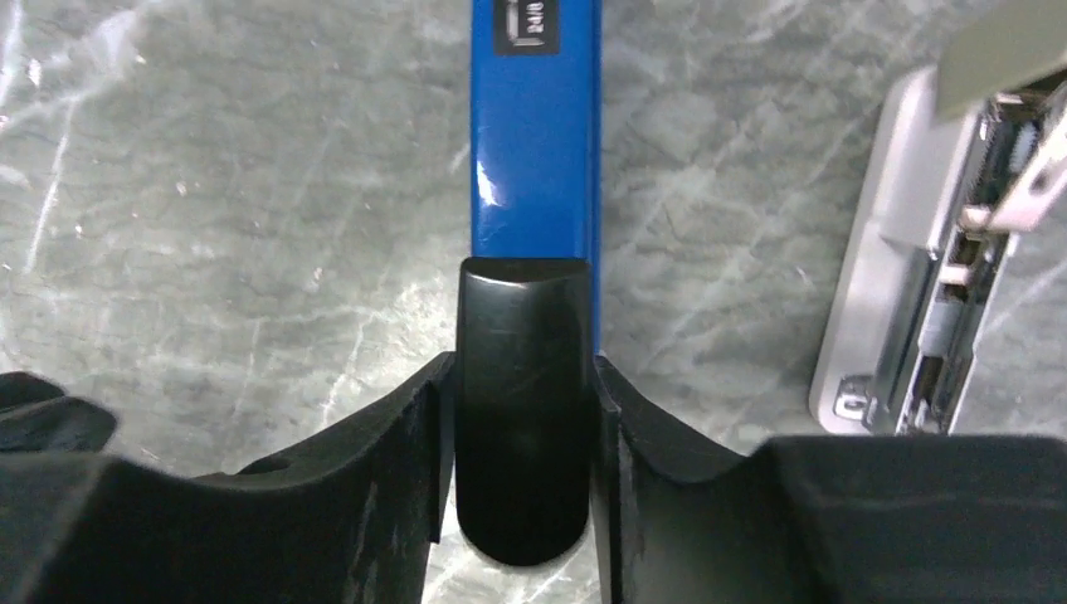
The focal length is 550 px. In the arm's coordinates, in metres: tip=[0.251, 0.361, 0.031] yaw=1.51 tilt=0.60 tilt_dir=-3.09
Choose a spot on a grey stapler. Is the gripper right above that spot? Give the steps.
Grey stapler: at (965, 183)
Spot straight below the gripper: (522, 367)
Gap right in the image: about 0.102 m
Gap up in the image: about 0.051 m
Image right, in the arm's axes = (cos(yaw), sin(yaw)) = (cos(1.51), sin(1.51)) = (0.061, 0.998)
Image up, in the arm's axes = (-sin(yaw), cos(yaw)) = (-0.998, 0.061)
Move = gap right * image right + gap up * image up = 0.102 * (0.061, 0.998) + 0.051 * (-0.998, 0.061) = (-0.045, 0.105) m
Target = tip + move = (0.251, 0.361) + (-0.045, 0.105) = (0.206, 0.466) m
Distance to move = sqrt((-0.045)^2 + 0.105^2) = 0.114 m
Lined up (within 0.02 m)? 0.114 >= 0.02, so no
